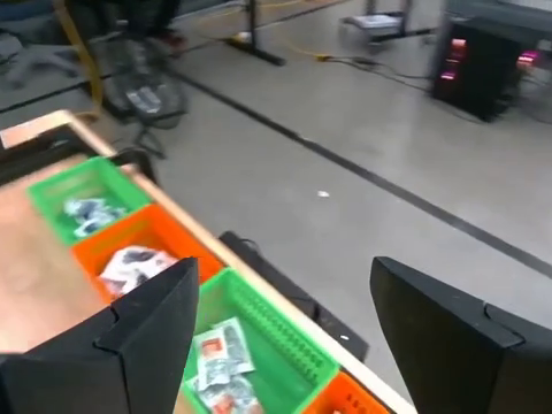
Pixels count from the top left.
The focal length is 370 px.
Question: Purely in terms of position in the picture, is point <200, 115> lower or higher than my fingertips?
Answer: Point <200, 115> is higher in the picture.

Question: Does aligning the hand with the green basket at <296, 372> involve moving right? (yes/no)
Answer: yes

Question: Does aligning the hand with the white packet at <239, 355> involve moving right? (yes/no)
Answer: no

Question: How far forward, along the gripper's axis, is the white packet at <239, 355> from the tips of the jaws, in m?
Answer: To be level with the white packet at <239, 355>, the gripper must still advance 0.202 metres.

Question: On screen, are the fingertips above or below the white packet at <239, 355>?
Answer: In the image, the fingertips are above the white packet at <239, 355>.

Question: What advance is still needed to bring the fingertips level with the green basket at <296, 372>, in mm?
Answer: Ignoring sideways offset, the green basket at <296, 372> is ahead of the fingertips along the gripper's axis by 189 millimetres.

